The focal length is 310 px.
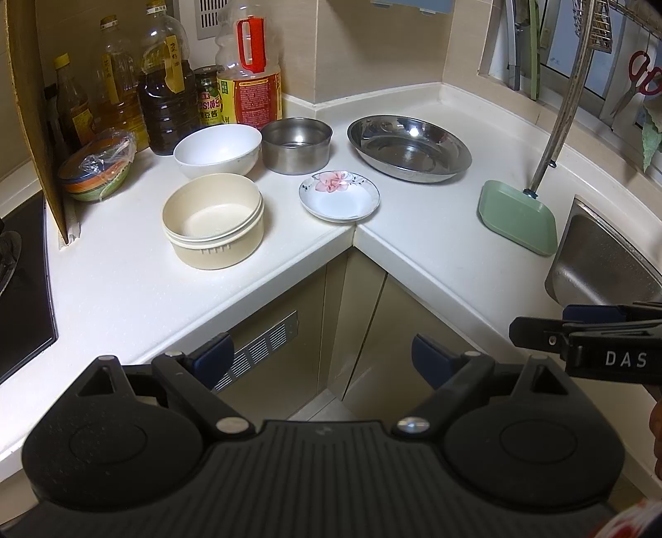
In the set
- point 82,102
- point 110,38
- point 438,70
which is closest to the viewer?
point 110,38

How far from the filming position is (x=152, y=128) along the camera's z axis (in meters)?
0.447

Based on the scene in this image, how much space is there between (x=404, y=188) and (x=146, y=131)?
490mm

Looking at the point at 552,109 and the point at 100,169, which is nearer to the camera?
the point at 100,169

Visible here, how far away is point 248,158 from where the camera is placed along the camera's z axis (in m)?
0.374

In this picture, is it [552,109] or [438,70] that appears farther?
[438,70]

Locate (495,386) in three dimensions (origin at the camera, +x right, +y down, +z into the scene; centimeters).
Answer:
(5.6, 4.0, 8.2)

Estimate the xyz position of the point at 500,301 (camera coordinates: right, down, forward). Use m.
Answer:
(0.202, 0.045, 0.309)

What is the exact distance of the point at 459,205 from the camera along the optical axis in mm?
421

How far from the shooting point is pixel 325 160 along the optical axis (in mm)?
453

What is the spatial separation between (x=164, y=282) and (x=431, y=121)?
642 millimetres

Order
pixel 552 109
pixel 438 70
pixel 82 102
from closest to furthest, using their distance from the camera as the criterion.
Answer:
pixel 82 102
pixel 552 109
pixel 438 70

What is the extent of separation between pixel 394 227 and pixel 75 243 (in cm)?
45.3

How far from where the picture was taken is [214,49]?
0.497 metres

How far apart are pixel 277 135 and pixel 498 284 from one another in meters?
0.398

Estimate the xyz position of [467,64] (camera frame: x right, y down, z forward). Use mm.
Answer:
(388, -530, 633)

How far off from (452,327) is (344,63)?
18.69 inches

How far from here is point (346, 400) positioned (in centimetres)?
89.9

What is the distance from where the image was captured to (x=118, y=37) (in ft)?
1.125

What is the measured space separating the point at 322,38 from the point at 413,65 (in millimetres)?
309

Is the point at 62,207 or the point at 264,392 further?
the point at 264,392

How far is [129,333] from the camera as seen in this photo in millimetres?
264

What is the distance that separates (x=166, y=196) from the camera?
0.409m
